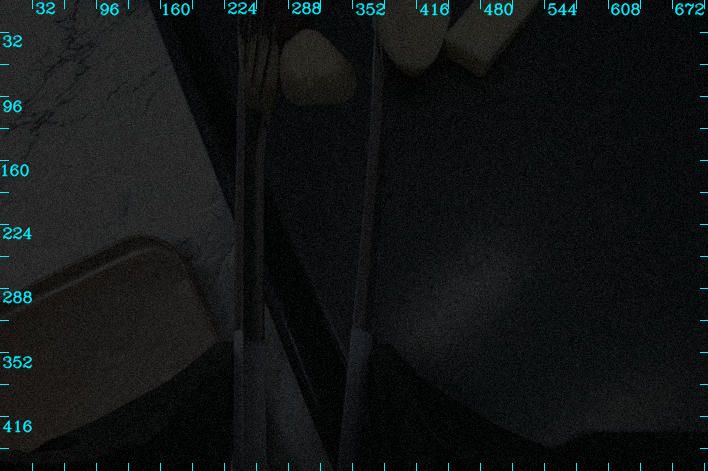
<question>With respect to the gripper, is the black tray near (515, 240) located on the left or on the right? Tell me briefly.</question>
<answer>Right, that's it.</answer>
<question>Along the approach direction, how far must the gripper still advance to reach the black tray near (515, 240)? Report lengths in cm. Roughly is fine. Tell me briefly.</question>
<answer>Approx. 6 centimetres.</answer>
